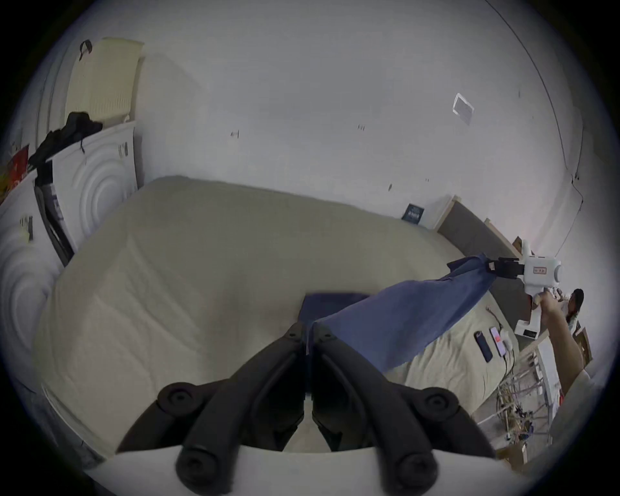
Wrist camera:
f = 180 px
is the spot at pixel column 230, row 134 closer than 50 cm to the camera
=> No
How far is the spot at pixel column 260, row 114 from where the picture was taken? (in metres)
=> Measured from the camera, the spot at pixel column 260, row 114 is 0.733 m away.
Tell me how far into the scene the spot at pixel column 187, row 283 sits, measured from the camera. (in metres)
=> Seen from the camera, the spot at pixel column 187, row 283 lies at a depth of 0.382 m.
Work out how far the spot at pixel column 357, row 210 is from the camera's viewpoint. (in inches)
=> In camera coordinates, the spot at pixel column 357, row 210 has a depth of 42.2 in.
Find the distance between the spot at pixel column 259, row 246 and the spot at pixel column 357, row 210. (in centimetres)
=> The actual distance between the spot at pixel column 259, row 246 and the spot at pixel column 357, row 210 is close to 71.6 cm.
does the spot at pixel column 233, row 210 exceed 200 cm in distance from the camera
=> No
